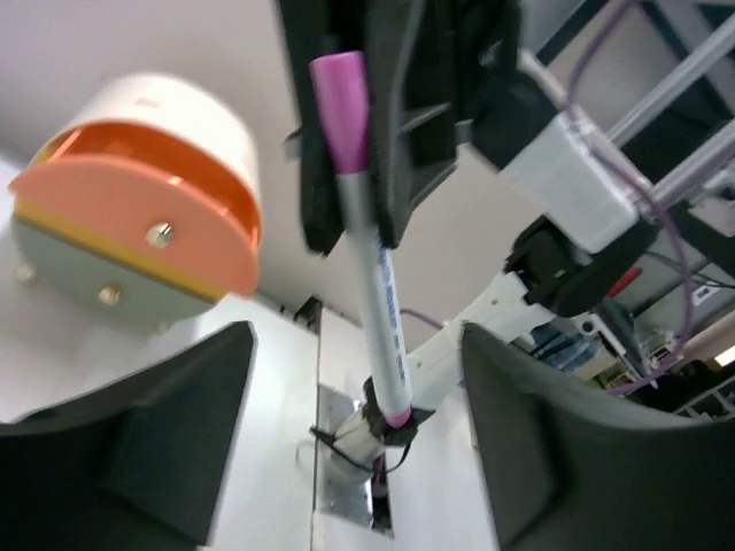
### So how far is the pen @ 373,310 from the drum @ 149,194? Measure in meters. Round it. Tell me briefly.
Taking depth into account, the pen @ 373,310 and the drum @ 149,194 are 0.30 m apart.

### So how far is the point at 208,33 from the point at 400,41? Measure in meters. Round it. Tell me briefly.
Taking depth into account, the point at 208,33 and the point at 400,41 are 0.59 m apart.

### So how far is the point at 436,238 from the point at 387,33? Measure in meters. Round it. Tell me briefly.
Taking depth into account, the point at 436,238 and the point at 387,33 are 0.69 m apart.

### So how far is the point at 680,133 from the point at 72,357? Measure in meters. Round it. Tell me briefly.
Taking depth into account, the point at 680,133 and the point at 72,357 are 4.21 m apart.

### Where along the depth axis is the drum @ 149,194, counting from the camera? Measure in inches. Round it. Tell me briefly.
Measured from the camera, the drum @ 149,194 is 15 in away.

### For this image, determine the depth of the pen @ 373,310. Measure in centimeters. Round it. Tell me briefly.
Along the camera's viewing axis, the pen @ 373,310 is 14 cm out.

